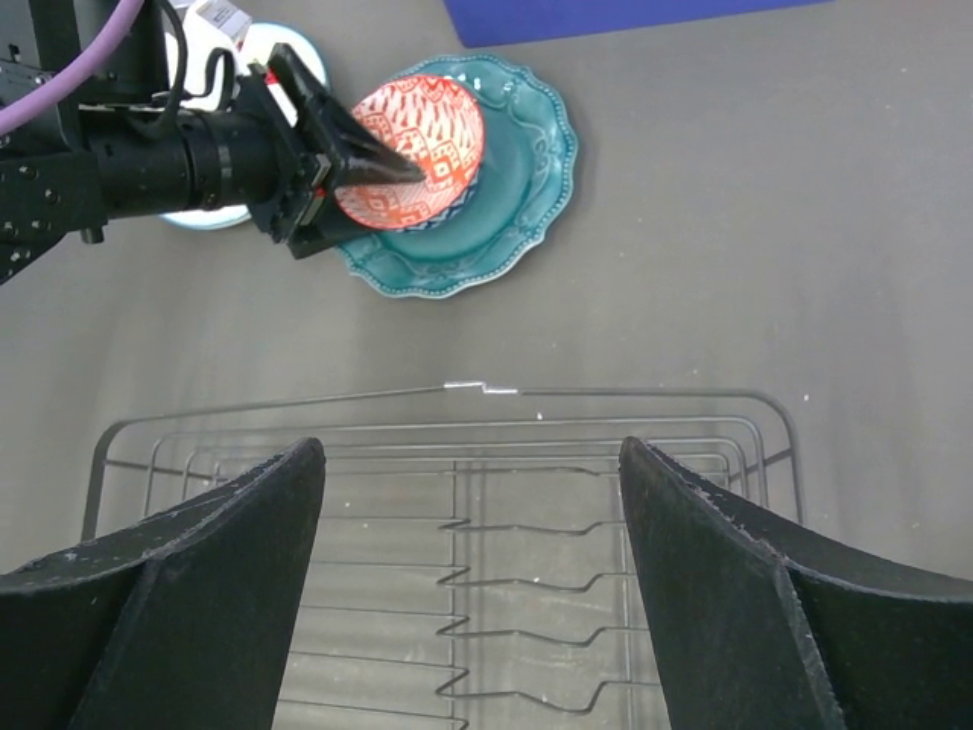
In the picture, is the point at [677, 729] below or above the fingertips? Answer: In the picture, the point at [677, 729] is below the fingertips.
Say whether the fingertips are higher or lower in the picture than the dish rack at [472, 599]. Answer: The fingertips are higher in the picture.
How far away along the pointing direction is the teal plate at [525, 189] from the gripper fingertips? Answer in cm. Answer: 30.8 centimeters ahead.
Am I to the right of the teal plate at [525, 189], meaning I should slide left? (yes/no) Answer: No.
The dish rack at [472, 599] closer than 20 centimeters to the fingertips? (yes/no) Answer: No.
